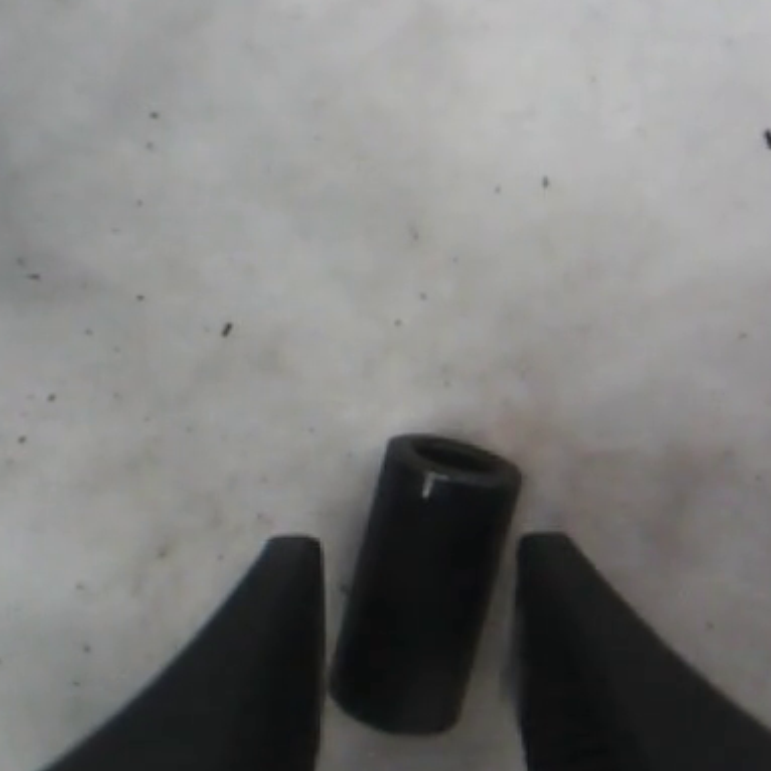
Tell me the width of the black sleeve @ (425, 588) in the real world. A rough figure will do. Use a full sentence.
Width-wise, the black sleeve @ (425, 588) comes in at 2 centimetres.
What is the depth value of the black sleeve @ (425, 588)? A rough figure will do. Use a full sentence.
The distance between the lens and the black sleeve @ (425, 588) is 12 centimetres.
How far does the black sleeve @ (425, 588) extend at its longest? A rough figure will do. Use a full sentence.
In the real world, the longest dimension of the black sleeve @ (425, 588) is about 4 centimetres.
